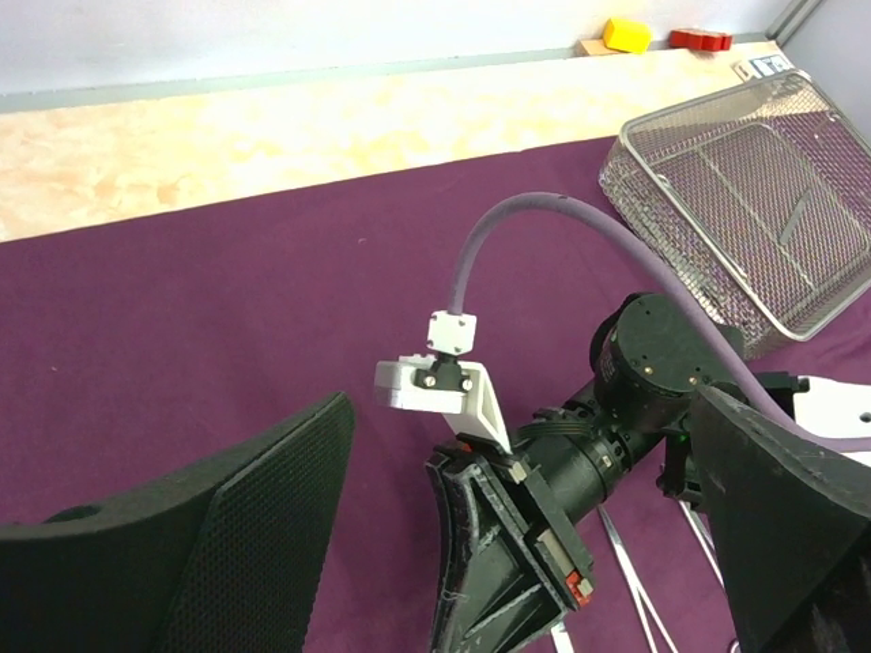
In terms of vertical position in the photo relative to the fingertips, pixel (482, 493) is further down.
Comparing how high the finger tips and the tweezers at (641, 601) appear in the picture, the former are higher.
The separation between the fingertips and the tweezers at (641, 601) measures 32.1 cm.
